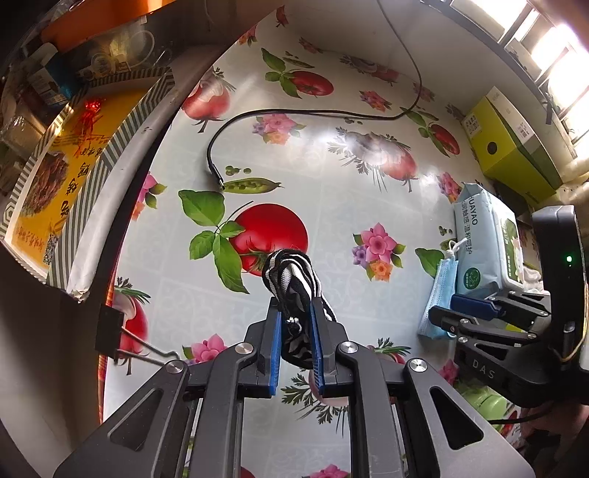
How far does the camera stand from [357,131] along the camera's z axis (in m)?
0.254

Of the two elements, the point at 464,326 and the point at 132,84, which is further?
the point at 132,84

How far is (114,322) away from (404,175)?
35.4 centimetres

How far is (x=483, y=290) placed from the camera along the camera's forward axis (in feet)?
0.559

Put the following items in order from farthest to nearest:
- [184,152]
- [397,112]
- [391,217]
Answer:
[397,112] > [391,217] > [184,152]

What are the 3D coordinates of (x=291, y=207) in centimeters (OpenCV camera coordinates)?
(-0.2, -3.7, 20.9)

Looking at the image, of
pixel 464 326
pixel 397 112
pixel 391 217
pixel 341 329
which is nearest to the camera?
pixel 341 329

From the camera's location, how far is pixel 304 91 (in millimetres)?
264

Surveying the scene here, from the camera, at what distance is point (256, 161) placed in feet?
0.714

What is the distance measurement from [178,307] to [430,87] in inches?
22.58

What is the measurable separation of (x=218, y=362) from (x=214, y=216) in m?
0.150

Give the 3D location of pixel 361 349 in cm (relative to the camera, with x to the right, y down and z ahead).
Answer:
(2.6, 3.9, 7.6)

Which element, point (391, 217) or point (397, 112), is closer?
point (391, 217)

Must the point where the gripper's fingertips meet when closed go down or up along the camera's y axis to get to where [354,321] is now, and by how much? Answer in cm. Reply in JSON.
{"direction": "down", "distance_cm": 3.2}

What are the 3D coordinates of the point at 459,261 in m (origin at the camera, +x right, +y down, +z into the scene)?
(0.194, 0.017, 0.211)

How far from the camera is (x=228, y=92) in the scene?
0.729 feet

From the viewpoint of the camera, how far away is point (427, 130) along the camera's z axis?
0.290 metres

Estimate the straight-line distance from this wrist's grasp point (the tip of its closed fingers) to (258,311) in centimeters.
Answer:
5.9

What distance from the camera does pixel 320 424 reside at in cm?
15.7

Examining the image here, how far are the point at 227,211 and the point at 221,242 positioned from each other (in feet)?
0.096

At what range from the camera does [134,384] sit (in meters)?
0.141

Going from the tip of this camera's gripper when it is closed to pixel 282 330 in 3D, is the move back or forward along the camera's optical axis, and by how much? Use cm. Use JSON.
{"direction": "back", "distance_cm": 2.2}

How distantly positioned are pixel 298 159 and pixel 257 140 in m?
0.050

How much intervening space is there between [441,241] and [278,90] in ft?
0.938

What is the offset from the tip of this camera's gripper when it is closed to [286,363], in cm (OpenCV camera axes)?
(-0.5, 6.2, 4.0)

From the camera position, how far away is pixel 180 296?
17.3 centimetres

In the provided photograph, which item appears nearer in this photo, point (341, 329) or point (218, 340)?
point (341, 329)
